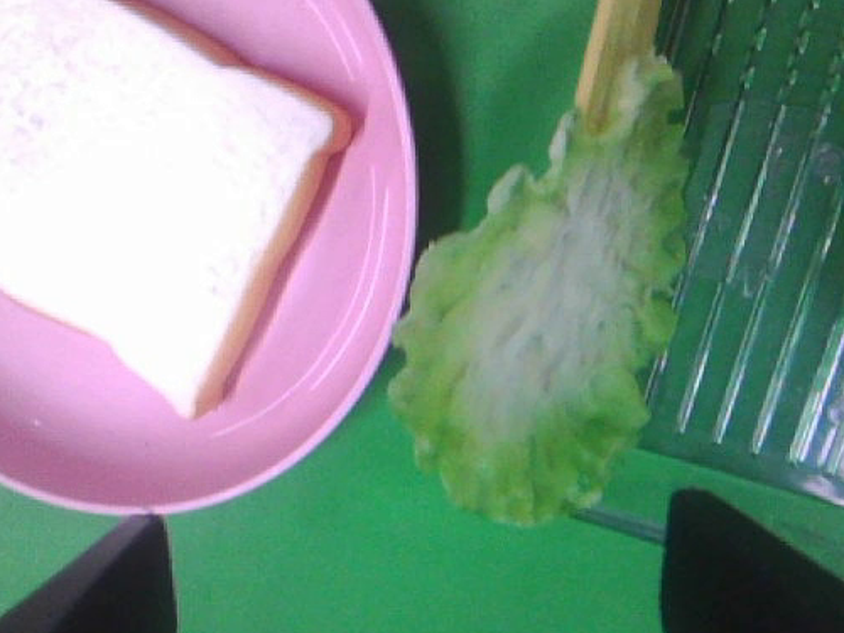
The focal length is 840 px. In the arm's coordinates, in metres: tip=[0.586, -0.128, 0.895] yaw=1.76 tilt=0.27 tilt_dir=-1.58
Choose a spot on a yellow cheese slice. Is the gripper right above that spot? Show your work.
Yellow cheese slice: pixel (623, 31)
Going straight down, the gripper lands at: (481, 384)
Offset right in the image ≈ 0.024 m
Offset up in the image ≈ 0.075 m
Image right, in the arm's axes = (cos(yaw), sin(yaw)) = (cos(1.76), sin(1.76)) = (-0.188, 0.982)
Image up, in the arm's axes = (-sin(yaw), cos(yaw)) = (-0.982, -0.188)
Move = offset right · image right + offset up · image up = 0.024 · (-0.188, 0.982) + 0.075 · (-0.982, -0.188) = (-0.078, 0.009) m
Goal = tip + move = (0.586, -0.128) + (-0.078, 0.009) = (0.508, -0.119) m
Distance to move = √((-0.078)² + 0.009²) = 0.079 m
Lined up (within 0.02 m)? 0.079 ≥ 0.02, so no
